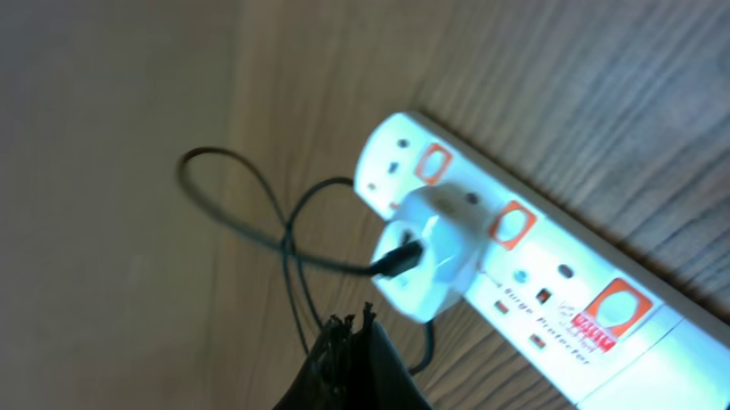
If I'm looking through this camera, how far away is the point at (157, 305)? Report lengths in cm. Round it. About 61 cm
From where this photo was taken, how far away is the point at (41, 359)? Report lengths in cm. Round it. About 54 cm
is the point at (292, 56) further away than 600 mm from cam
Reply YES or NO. NO
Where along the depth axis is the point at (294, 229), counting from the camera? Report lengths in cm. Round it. About 39 cm
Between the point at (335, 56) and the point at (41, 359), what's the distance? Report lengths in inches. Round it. About 25 in
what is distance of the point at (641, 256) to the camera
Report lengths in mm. About 164 mm
